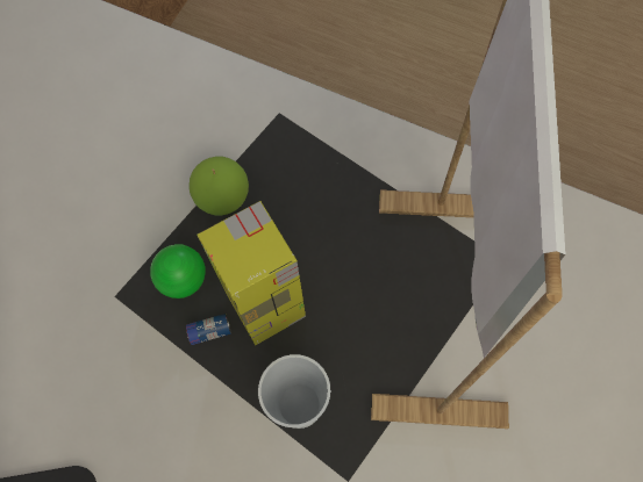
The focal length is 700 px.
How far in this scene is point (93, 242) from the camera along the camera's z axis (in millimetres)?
920

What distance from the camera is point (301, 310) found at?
0.843 m

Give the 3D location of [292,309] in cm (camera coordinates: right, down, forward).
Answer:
(-3.4, 8.0, 81.8)

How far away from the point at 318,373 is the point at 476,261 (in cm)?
25.9

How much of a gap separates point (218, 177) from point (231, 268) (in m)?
0.225

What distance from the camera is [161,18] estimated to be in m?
1.753

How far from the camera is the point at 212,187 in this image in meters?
0.870

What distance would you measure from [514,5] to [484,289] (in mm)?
211

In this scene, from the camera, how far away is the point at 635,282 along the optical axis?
34.82 inches

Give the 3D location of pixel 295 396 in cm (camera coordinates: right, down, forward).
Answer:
(-3.1, 18.6, 83.7)

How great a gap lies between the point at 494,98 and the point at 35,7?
805mm

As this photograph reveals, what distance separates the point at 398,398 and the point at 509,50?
1.499 feet

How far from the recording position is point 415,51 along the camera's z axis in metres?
1.770

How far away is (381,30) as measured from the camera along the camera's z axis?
5.893ft

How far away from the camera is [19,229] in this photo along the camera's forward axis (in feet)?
3.048

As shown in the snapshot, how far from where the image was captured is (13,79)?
101.6 cm

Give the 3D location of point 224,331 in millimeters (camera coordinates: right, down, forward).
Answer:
(-117, 110, 851)
